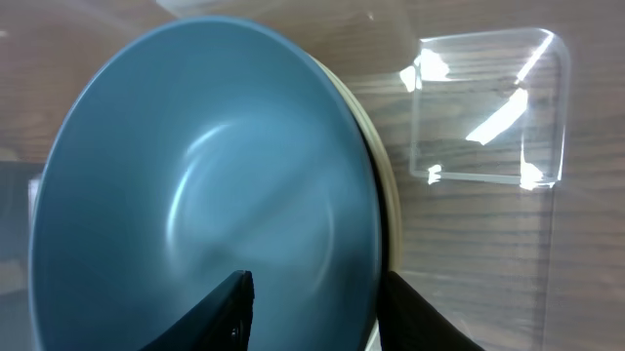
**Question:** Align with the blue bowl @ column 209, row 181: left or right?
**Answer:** left

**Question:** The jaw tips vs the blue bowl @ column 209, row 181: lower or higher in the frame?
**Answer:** lower

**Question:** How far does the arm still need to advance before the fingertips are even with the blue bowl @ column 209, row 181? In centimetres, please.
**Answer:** 8.9 centimetres

